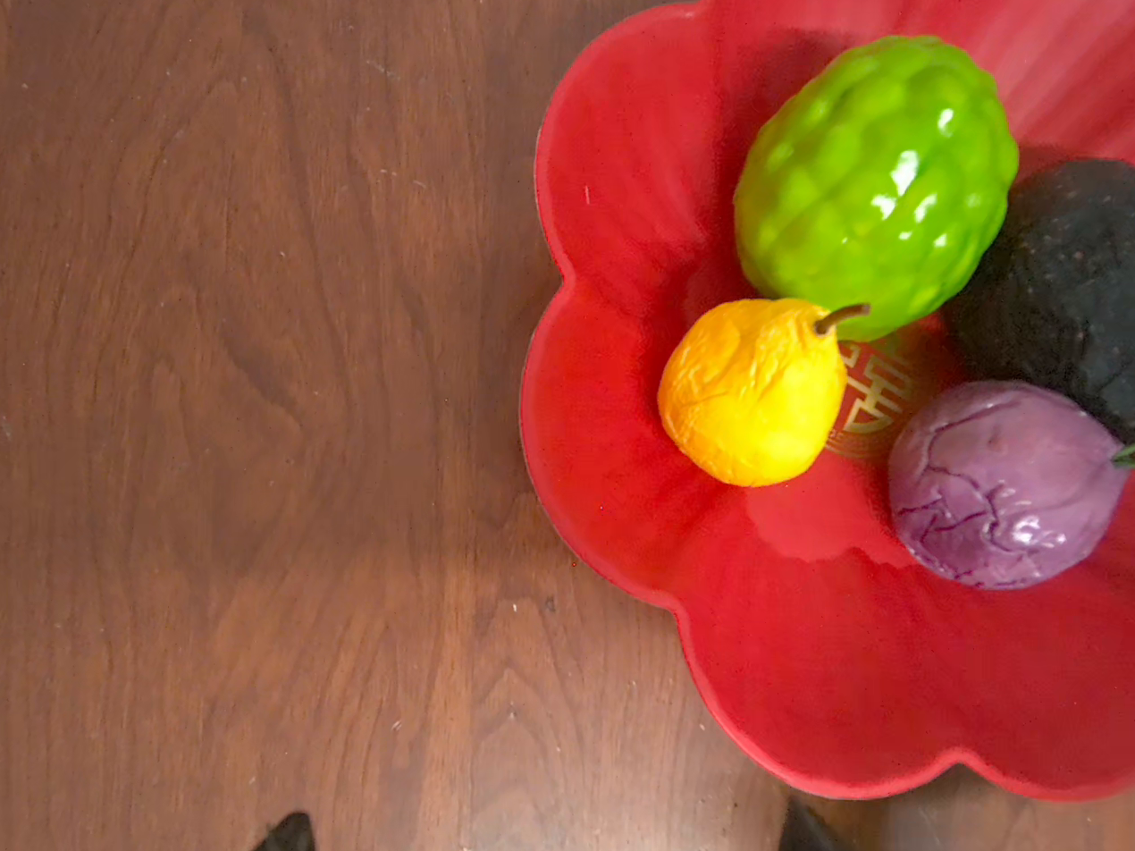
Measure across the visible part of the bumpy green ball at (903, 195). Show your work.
Physical size: about 6.9 cm
Opposite edges: (771, 119), (989, 244)
Apparent size = sqrt((989 - 771)^2 + (244 - 119)^2) = 251 px
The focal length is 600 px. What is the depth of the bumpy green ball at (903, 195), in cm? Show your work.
Depth = focal length * physical size / apparent size = 600 * 6.9 / 251 = 16.5 cm
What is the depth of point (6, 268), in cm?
19.2
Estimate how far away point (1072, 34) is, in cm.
19.2
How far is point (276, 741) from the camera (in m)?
0.189
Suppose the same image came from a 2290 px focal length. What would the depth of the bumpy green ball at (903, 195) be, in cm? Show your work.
Depth = focal length * physical size / apparent size = 2290 * 6.9 / 251 = 63.0 cm
